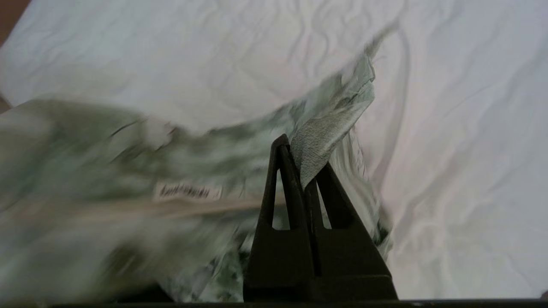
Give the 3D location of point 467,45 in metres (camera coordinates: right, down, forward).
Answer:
(0.257, -0.147, 0.364)

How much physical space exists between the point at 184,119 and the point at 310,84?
0.806 feet

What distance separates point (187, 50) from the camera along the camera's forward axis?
0.542 metres

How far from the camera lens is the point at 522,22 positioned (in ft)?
1.132

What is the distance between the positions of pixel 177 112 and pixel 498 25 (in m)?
0.514

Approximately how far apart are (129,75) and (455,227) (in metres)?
0.635

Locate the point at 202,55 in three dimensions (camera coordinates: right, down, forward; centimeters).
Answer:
(-14.0, -19.1, 53.0)

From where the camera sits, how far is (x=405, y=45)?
394 mm

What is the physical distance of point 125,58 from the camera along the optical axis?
57.8cm

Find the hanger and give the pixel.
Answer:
(171, 209)

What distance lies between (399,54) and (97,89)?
1.940 feet

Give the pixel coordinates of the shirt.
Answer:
(329, 124)

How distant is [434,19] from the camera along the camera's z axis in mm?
384

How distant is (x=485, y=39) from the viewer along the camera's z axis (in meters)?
0.357

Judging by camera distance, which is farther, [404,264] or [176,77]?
[176,77]

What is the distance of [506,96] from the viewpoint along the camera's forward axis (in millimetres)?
340

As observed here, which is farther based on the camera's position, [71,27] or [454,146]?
[71,27]

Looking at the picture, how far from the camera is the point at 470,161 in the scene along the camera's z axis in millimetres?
348

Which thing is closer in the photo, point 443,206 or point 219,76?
point 443,206
